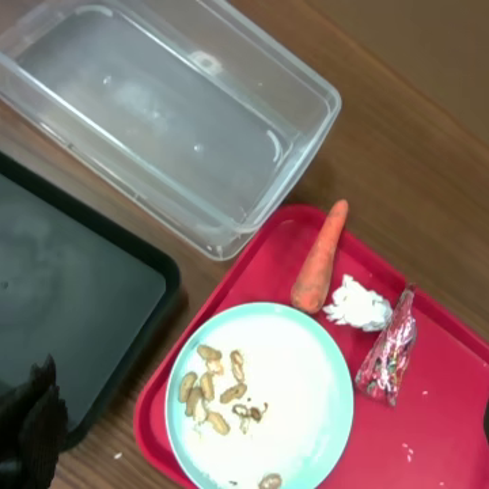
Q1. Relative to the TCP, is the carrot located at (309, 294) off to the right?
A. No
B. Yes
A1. B

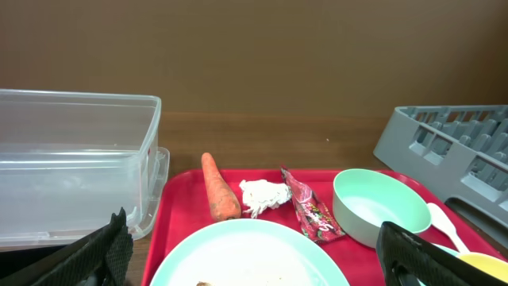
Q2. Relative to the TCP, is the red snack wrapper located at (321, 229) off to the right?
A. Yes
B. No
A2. A

